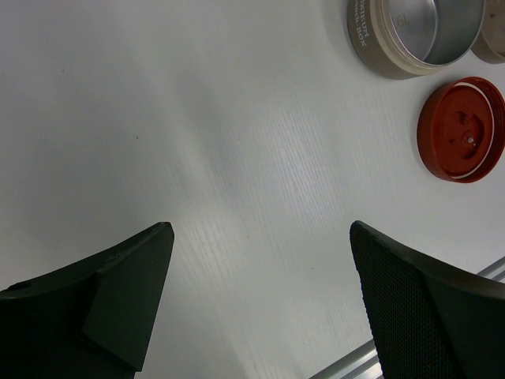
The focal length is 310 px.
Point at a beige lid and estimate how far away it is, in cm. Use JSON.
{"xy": [490, 43], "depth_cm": 34.3}
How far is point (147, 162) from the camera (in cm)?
25.5
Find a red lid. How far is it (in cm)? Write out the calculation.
Location: (461, 120)
Opposite edges: (461, 80), (461, 181)
Apparent size = 181 - 80 = 101 px
Physical size ≈ 11.5 cm
Depth = focal length * physical size / apparent size = 310 * 11.5 / 101 = 35.3 cm
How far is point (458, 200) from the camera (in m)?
0.370
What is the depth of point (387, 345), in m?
0.105
